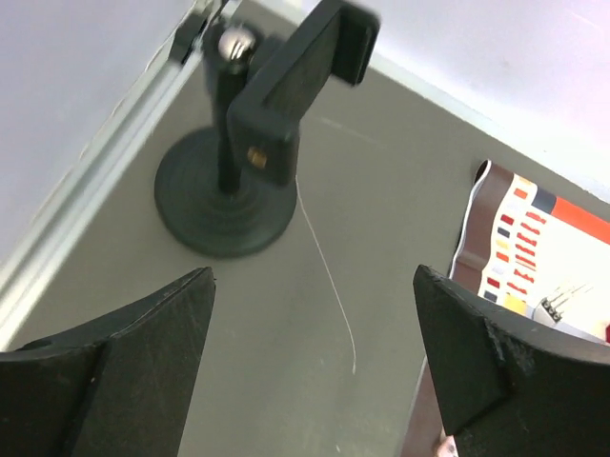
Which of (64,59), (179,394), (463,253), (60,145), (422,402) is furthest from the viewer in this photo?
(463,253)

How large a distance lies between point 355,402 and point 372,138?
0.23m

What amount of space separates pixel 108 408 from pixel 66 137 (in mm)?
272

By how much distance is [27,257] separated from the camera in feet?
0.87

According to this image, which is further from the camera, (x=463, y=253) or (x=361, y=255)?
(x=463, y=253)

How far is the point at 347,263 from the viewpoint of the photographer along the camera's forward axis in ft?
1.04

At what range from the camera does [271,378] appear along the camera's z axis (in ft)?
0.92

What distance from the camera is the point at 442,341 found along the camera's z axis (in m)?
0.12

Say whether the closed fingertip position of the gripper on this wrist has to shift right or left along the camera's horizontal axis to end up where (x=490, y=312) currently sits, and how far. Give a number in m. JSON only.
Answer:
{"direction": "right", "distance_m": 0.046}

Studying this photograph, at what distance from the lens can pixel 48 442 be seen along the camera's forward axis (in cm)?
6.2

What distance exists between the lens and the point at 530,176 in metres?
0.38

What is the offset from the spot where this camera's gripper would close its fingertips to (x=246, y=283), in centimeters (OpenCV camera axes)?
(-5.1, 2.4, 14.5)

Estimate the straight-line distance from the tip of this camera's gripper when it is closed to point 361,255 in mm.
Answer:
178

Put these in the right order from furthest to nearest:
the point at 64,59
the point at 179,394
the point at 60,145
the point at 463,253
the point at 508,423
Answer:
the point at 463,253 > the point at 60,145 > the point at 64,59 > the point at 179,394 > the point at 508,423

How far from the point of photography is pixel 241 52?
14.3 centimetres

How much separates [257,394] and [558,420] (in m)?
0.25

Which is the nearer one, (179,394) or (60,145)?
(179,394)

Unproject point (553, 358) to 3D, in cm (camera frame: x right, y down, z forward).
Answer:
(4.2, 2.2, 6.4)

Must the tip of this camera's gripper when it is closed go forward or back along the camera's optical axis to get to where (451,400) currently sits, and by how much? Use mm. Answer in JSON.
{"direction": "back", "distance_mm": 40}

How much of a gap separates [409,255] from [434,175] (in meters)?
0.09

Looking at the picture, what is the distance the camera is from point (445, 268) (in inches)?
13.24

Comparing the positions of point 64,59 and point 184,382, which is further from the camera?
point 64,59

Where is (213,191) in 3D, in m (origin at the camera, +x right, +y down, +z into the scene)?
(-0.075, -0.029, 0.290)

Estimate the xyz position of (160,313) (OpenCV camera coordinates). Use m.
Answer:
(-0.040, 0.023, 0.099)

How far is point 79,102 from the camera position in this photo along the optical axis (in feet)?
0.91

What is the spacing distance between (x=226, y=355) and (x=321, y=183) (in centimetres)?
16.2

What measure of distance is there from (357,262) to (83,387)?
26.6 centimetres
